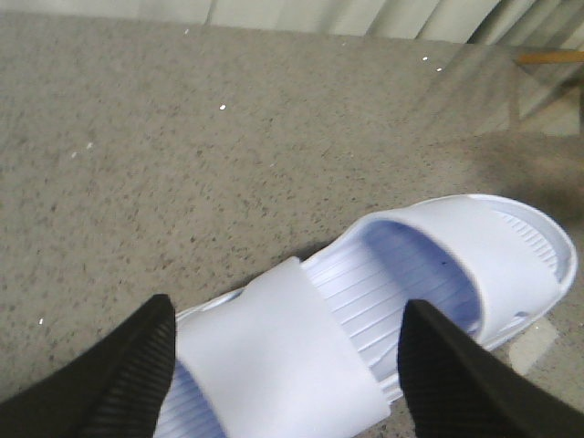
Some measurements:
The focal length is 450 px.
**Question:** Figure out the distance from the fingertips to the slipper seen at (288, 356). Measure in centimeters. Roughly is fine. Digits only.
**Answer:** 10

